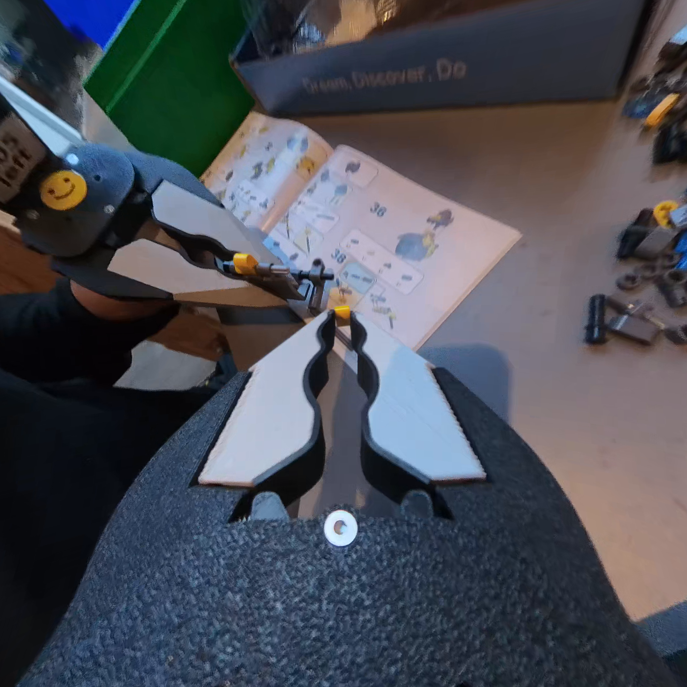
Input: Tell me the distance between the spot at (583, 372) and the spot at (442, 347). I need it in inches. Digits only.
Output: 2.6
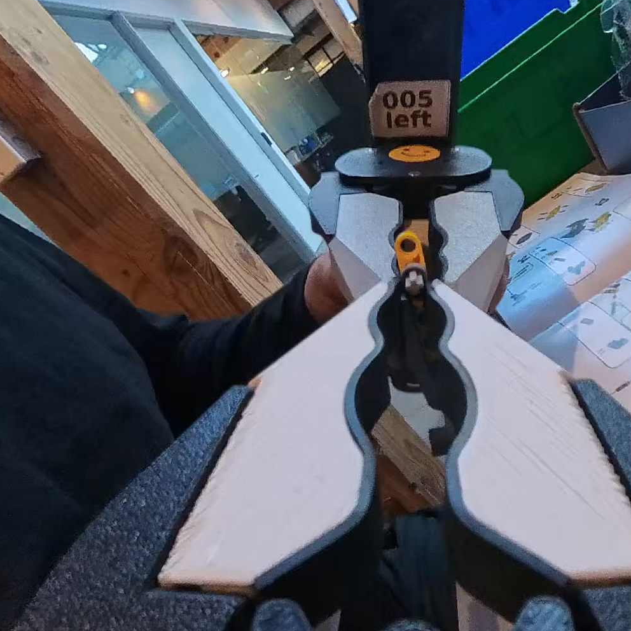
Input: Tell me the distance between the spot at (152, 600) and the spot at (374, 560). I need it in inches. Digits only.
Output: 1.2
